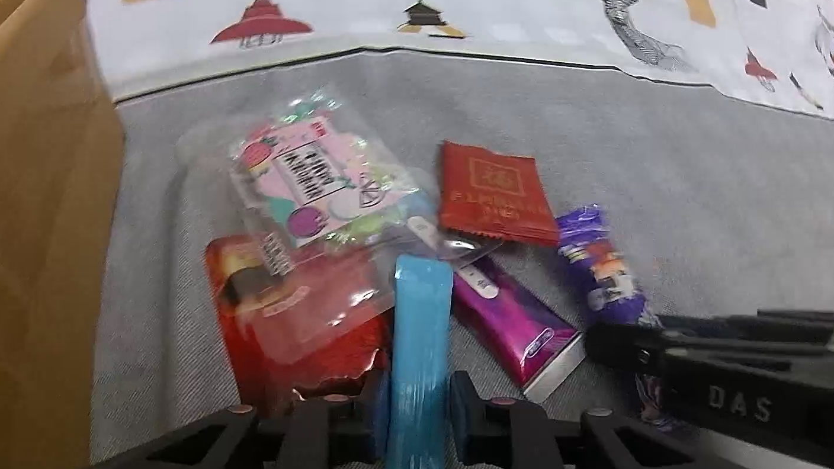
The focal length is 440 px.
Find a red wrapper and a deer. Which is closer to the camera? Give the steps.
Red wrapper: at (492, 195), depth ≈ 20.7 cm
Deer: at (650, 51), depth ≈ 38.2 cm
Comparison: 20.7 < 38.2
Closer to the camera: red wrapper
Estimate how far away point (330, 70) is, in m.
0.275
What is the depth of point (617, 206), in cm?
24.6
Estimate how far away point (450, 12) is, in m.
0.341
